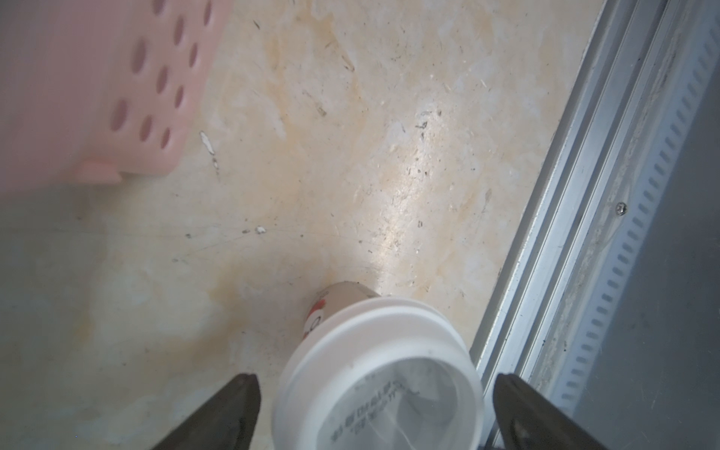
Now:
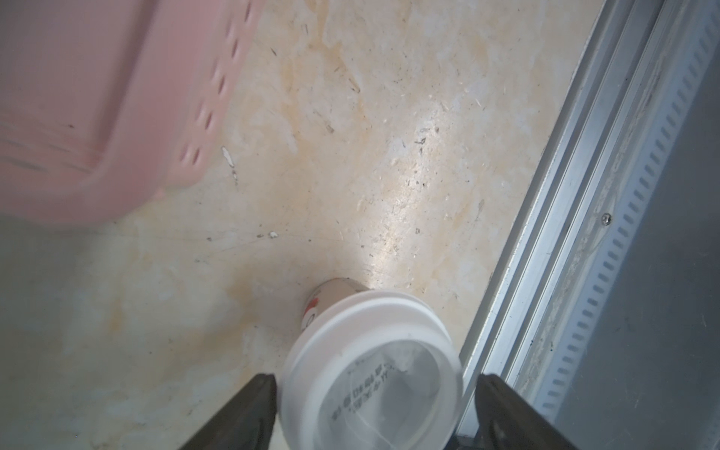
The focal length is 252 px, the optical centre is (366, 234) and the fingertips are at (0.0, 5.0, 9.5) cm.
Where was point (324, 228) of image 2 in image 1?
[317, 221]
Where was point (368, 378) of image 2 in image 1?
[375, 395]
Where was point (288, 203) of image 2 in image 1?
[277, 194]
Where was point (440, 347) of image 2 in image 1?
[459, 367]
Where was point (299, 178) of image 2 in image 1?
[289, 166]
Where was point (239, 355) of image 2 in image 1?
[225, 364]
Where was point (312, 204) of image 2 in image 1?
[303, 195]
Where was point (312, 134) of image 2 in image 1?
[302, 117]
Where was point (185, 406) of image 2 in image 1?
[165, 423]
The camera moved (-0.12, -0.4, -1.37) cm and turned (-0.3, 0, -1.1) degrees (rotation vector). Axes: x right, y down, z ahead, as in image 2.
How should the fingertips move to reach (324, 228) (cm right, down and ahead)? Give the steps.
In image 1: (317, 221)
Lens distortion: small
Without the rotation = (317, 221) rotated by (0.3, 0, 1.1) degrees = (317, 219)
Parallax in y = 219 − 228 = -9 px, too small to triangulate
Depth by eye ≈ 14.8 cm
Right of the camera = (x − centre x) × depth ÷ focal length = (324 − 366) × 14.8 ÷ 252 = -2.5 cm
Down from the camera = (y − centre y) × depth ÷ focal length = (228 − 234) × 14.8 ÷ 252 = -0.4 cm
From the fingertips = (right, down, depth) − fingertips = (-2.5, -0.4, 14.8) − (0.0, 5.0, 9.5) = (-2.5, -5.4, 5.3) cm
Is that point where the fingertips would close? no
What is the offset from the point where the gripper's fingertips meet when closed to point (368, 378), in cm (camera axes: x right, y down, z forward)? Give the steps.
In image 1: (375, 395)
Lens distortion: small, but non-square pixels can throw off triangulation
Depth by eye ≈ 9.3 cm
Right of the camera ≈ 0.0 cm
Down from the camera ≈ 4.9 cm
From the fingertips = (right, down, depth) − fingertips = (0.0, 4.9, 9.3) − (0.0, 5.0, 9.5) = (0.0, -0.1, -0.2) cm
Is that point where the fingertips would close? yes
